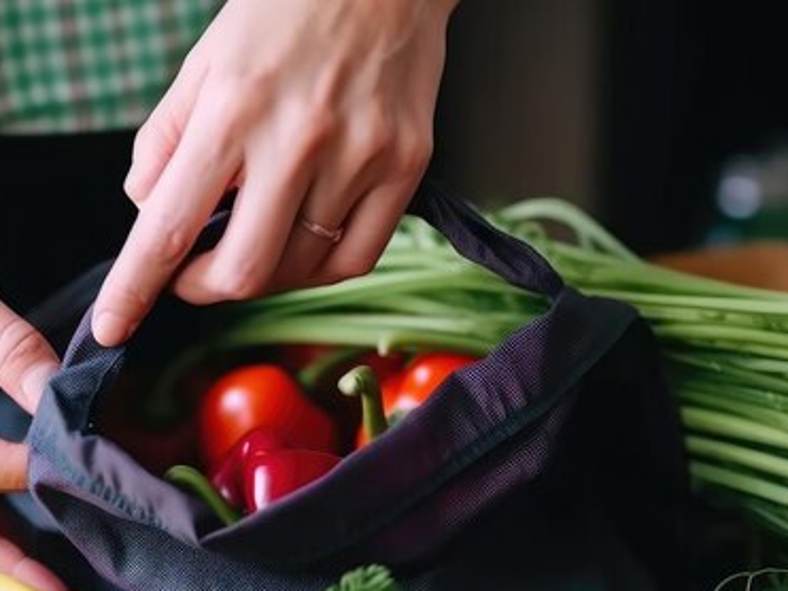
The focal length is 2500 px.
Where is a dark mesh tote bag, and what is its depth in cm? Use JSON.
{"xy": [423, 502], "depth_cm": 84.9}
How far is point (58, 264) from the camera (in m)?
1.205
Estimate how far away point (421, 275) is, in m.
1.014
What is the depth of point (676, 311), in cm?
98.2
